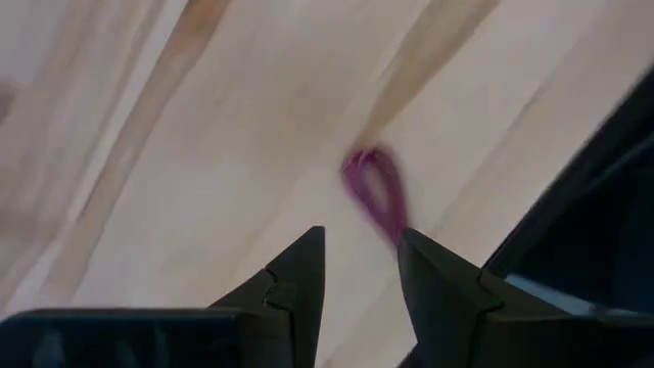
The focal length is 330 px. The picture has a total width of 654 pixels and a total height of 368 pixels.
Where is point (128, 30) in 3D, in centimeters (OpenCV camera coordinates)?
(-9.1, -7.1, 14.9)

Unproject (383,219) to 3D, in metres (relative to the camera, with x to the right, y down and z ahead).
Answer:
(0.034, 0.020, 0.208)

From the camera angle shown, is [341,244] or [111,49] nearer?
[111,49]

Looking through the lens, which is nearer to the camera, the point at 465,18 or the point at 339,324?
the point at 465,18

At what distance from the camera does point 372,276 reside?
21.9 centimetres

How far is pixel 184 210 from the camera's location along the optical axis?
0.582ft

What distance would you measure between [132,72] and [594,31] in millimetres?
269

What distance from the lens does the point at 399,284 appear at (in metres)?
0.23

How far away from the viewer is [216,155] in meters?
0.17

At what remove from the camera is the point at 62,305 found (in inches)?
6.93

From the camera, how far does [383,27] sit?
175 mm

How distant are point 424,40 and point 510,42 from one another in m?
0.06

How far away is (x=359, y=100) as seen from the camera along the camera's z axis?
0.602ft

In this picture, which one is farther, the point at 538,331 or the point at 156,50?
the point at 156,50

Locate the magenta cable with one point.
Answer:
(375, 194)

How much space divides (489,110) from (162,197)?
0.648 feet

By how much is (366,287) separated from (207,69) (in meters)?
0.16

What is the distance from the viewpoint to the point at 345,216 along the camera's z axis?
7.94 inches
